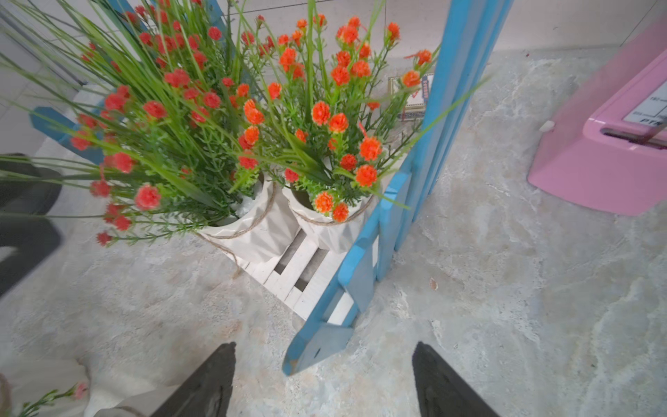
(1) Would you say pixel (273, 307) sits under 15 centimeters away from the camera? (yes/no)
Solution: no
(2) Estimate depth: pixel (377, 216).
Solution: 13 centimeters
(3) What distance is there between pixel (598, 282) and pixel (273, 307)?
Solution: 32 centimeters
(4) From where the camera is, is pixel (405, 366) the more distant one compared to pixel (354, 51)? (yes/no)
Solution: yes
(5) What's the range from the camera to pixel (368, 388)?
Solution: 22 centimeters
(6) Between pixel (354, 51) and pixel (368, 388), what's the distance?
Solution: 26 centimeters
